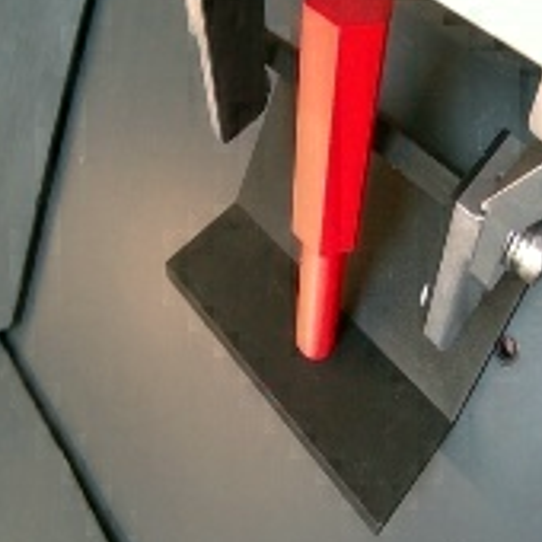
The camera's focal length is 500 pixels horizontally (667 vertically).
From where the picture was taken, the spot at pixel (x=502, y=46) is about 16.7 cm away.
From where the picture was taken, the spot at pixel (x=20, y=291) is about 35.7 cm away.
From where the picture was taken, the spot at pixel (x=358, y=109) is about 12.4 cm away.
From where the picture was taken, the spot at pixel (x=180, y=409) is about 26.4 cm away.
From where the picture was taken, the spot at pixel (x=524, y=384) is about 16.2 cm away.
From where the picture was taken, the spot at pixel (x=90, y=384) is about 31.2 cm away.
